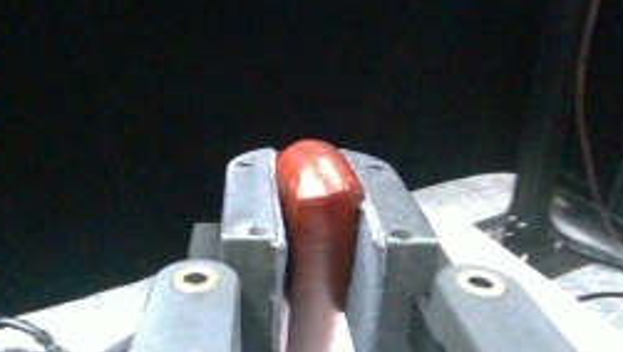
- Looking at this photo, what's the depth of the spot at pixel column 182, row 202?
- I'd estimate 1135mm.
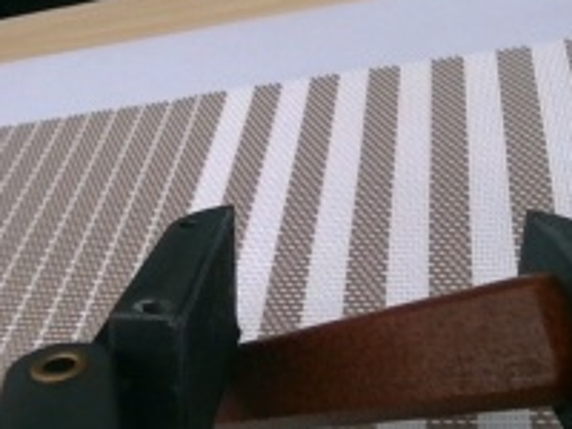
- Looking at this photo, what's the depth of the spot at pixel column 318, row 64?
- I'd estimate 239mm.
